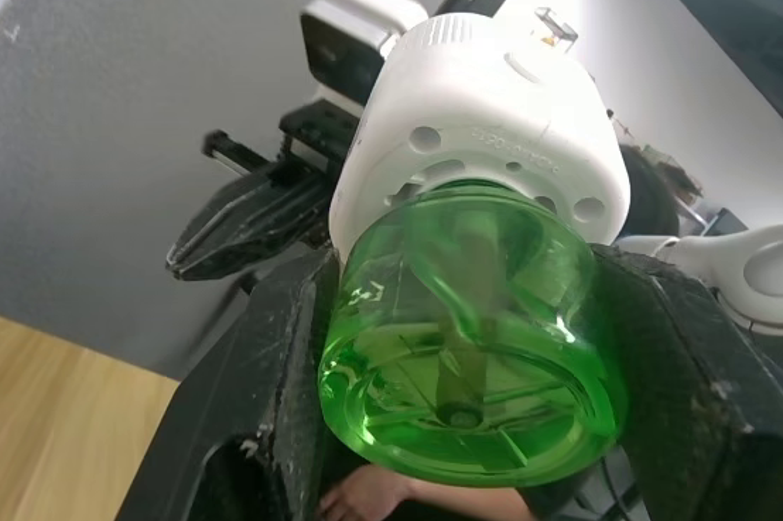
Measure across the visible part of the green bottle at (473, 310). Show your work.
Physical size ≈ 4.8 cm
Edge pixels: (473, 182), (473, 486)
Apparent size = 486 - 182 = 304 px
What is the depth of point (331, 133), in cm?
21.8
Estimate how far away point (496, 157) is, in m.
0.096
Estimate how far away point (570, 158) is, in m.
0.100
